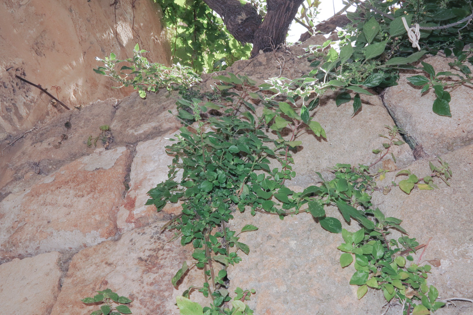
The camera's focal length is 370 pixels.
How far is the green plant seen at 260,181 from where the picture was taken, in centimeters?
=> 91.0 cm
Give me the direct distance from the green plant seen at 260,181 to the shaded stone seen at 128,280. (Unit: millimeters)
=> 394 mm
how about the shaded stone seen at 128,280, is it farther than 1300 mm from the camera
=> no
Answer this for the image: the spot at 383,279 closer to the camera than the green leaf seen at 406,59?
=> yes
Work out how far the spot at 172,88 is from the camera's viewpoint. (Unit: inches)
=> 51.0 in
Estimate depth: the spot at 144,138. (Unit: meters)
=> 1.214 m
